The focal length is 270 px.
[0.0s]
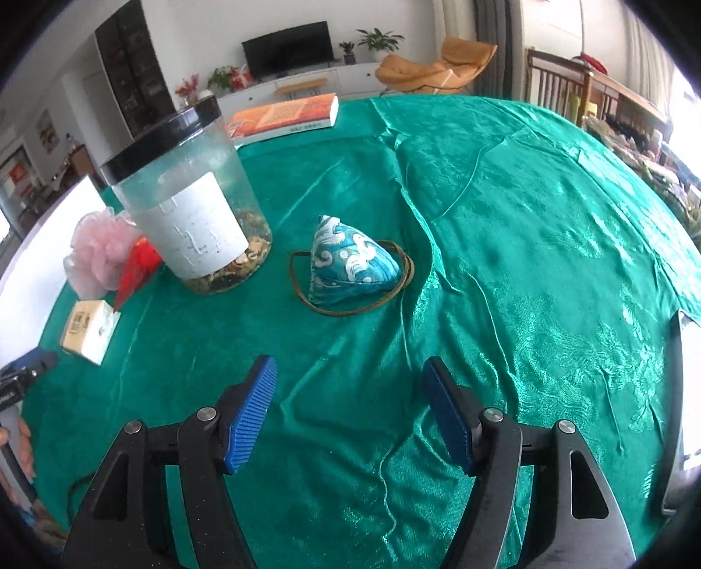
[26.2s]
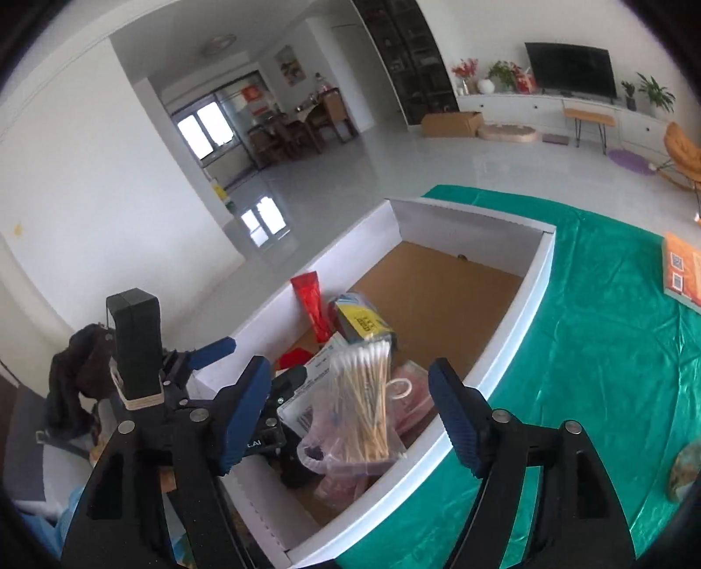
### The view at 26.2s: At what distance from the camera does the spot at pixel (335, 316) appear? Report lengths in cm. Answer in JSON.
{"answer_cm": 39.2}

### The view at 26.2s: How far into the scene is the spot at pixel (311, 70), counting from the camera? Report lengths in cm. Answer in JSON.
{"answer_cm": 328.2}

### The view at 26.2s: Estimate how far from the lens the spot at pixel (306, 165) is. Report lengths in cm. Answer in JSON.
{"answer_cm": 351.0}

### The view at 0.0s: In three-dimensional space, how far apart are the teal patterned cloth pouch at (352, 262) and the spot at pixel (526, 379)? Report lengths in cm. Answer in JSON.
{"answer_cm": 10.8}

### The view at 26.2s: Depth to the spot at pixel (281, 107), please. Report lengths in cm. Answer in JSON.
{"answer_cm": 433.4}

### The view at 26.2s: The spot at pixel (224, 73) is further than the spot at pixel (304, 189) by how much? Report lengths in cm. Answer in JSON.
{"answer_cm": 65.8}

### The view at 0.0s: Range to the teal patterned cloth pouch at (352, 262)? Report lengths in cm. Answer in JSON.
{"answer_cm": 13.4}

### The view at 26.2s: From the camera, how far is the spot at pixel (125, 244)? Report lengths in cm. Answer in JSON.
{"answer_cm": 133.3}

